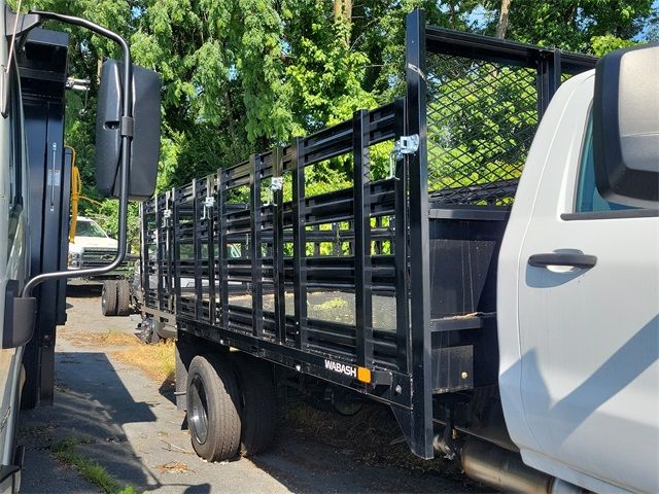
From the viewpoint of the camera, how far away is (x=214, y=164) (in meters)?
16.7

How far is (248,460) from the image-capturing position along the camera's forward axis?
5031 millimetres

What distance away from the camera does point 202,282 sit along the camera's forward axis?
16.5 ft

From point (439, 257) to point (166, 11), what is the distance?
11.5m

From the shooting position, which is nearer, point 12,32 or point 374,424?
point 12,32

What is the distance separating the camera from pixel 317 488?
4.50m

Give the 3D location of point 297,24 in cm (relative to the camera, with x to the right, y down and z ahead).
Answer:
(-71, -488, 1391)

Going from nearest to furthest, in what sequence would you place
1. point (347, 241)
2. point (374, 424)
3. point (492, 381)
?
point (492, 381) < point (347, 241) < point (374, 424)

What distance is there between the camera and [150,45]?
40.4ft

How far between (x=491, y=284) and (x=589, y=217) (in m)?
0.69

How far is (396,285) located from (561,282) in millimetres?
712

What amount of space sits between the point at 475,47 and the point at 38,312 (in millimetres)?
3124

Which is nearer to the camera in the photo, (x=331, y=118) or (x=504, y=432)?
(x=504, y=432)

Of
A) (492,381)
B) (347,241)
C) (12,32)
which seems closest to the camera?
(12,32)

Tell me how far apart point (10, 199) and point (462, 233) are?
71.4 inches

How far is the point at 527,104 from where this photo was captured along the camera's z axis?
352 centimetres

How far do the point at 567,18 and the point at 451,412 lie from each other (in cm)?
1624

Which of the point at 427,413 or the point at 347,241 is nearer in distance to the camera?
the point at 427,413

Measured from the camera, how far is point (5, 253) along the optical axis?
219 cm

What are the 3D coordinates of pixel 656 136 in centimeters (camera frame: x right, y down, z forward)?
(73, -25, 142)

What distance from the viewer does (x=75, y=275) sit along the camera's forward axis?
7.60 feet

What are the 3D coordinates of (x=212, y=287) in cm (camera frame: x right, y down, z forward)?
(-86, 30, 466)

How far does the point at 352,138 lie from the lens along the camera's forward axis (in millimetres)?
2953
